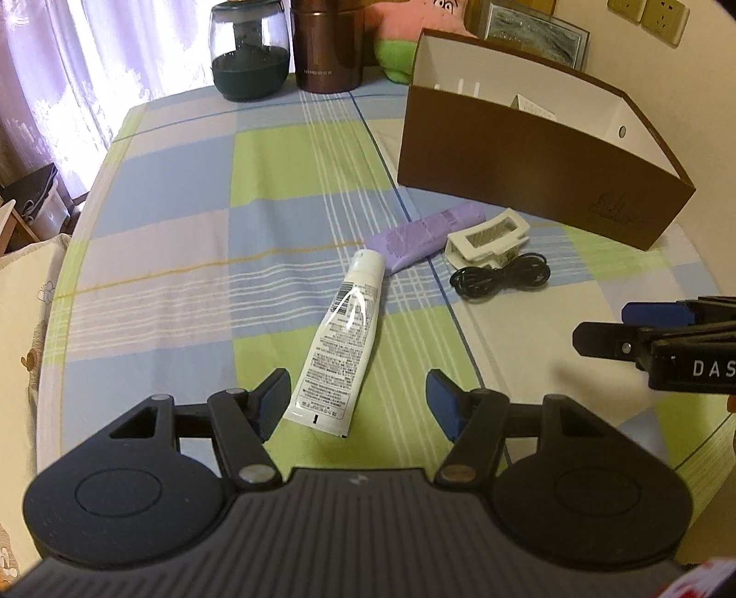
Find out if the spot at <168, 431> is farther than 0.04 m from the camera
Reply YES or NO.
YES
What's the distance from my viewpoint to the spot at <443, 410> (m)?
0.116 m, roughly.
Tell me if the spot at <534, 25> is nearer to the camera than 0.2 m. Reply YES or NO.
NO
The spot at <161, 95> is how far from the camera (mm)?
Depth: 1109 mm.
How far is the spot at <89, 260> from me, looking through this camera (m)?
The spot at <89, 260> sits about 0.282 m away.
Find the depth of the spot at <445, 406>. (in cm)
Its depth is about 11.4 cm.
